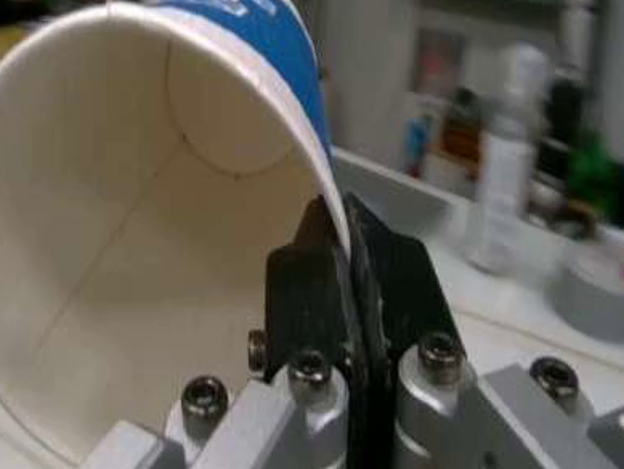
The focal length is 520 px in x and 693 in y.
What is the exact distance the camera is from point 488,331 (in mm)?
601

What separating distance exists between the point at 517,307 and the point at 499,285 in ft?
0.14

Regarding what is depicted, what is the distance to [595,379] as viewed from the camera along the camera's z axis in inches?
21.81

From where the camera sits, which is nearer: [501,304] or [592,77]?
[501,304]

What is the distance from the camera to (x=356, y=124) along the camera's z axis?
9.832 ft

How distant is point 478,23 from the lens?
2438 mm

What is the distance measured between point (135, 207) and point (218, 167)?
3.3cm

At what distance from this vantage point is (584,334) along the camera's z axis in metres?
0.61

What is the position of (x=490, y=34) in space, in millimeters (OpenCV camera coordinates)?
(813, -688, 2416)

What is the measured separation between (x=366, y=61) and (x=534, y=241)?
2.21 m

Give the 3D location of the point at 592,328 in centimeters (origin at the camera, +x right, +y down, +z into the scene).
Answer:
(31.6, 7.9, 60.5)

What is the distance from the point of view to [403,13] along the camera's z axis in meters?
2.68

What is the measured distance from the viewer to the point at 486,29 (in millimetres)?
2422

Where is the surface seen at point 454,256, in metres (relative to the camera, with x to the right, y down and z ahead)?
(0.196, 0.022, 0.733)

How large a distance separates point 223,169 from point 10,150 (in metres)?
0.08

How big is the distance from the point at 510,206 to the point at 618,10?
1.079ft

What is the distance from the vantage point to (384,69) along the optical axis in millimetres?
2812

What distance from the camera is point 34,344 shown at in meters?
0.15

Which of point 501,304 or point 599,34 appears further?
point 599,34
